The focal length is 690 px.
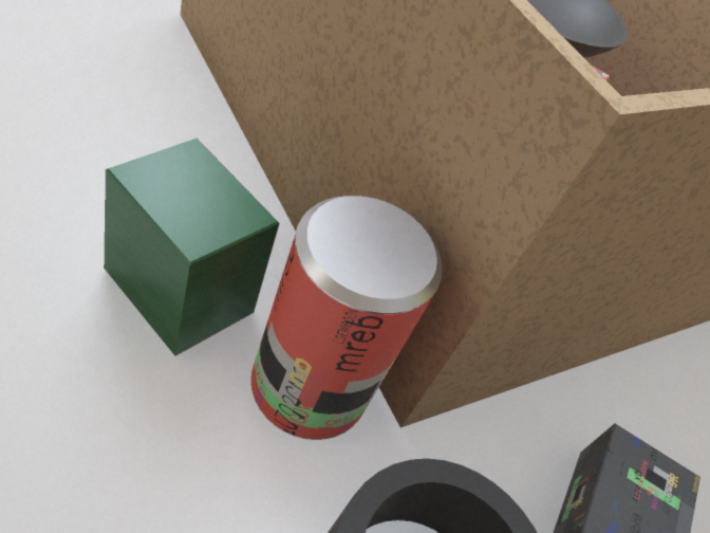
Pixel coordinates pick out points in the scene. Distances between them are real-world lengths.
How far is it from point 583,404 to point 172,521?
0.26m

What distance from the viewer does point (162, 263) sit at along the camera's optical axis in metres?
0.34

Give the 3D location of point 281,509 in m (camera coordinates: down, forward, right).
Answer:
(0.118, 0.337, -0.036)

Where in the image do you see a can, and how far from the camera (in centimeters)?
(341, 313), 28.1 centimeters

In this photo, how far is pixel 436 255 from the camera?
0.996 feet

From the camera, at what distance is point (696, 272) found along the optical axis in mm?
404

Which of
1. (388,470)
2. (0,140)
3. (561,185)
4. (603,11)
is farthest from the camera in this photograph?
(603,11)

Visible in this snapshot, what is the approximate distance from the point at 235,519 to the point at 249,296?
11.9 cm

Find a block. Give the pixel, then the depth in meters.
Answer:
(185, 242), 0.323 meters

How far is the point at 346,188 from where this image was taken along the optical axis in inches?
15.34

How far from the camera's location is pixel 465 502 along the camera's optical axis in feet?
1.06

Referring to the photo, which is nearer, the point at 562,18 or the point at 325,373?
the point at 325,373

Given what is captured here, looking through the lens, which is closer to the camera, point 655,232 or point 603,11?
point 655,232

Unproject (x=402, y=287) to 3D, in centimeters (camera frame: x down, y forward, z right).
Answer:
(0.8, 28.5, 1.9)

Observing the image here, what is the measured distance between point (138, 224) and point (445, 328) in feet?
0.52

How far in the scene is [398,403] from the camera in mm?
381

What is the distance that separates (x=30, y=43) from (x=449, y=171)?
364 mm

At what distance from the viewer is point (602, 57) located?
574 millimetres

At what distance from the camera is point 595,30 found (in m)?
0.48
